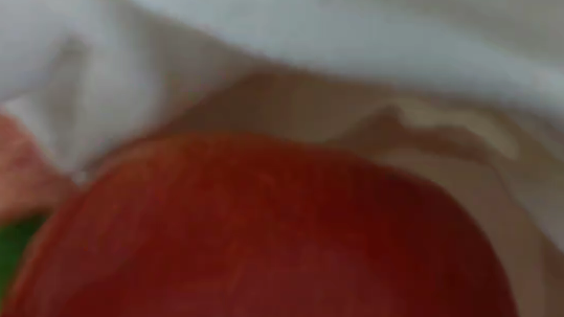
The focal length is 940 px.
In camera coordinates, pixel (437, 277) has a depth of 11.0 cm.
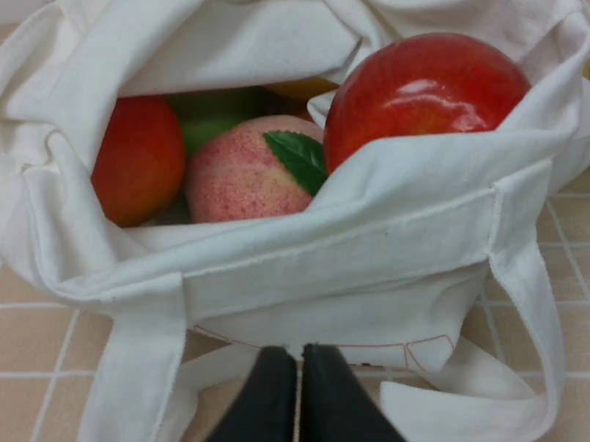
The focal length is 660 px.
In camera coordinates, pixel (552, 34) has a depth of 24.0 cm.
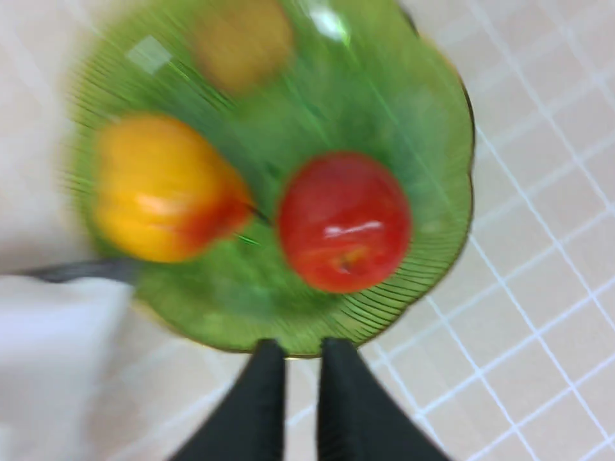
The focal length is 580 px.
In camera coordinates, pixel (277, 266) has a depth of 36.1 cm.
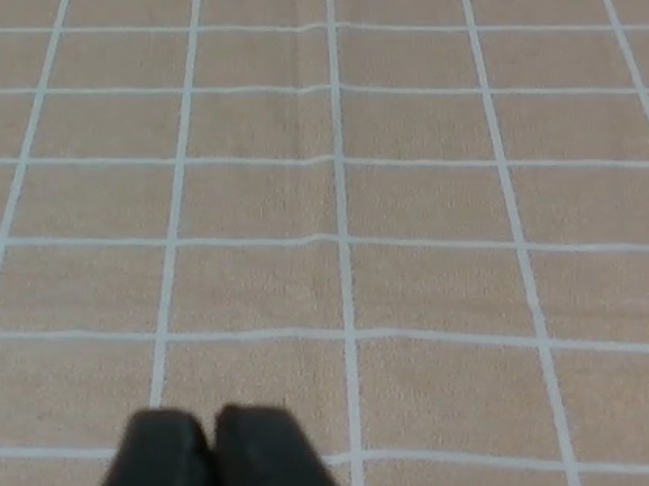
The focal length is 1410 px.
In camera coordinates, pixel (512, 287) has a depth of 38.0 cm.
